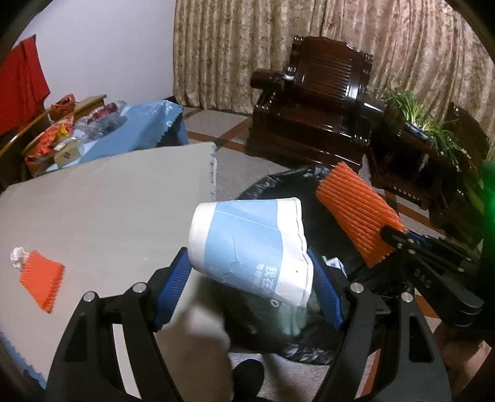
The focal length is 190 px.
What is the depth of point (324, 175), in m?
0.35
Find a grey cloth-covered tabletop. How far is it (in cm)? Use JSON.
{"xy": [108, 201], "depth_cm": 33.1}
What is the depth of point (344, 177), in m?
0.22
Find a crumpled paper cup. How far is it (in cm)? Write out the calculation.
Pixel: (247, 247)
Edge pixels: (188, 257), (307, 252)
Size in the image = sqrt((307 - 188)^2 + (257 - 252)^2) = 119 px
Actual size: about 7.0 cm
Distance = focal length * actual size / size in the image = 190 * 7.0 / 119 = 11.2 cm
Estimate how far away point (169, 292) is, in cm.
7.8
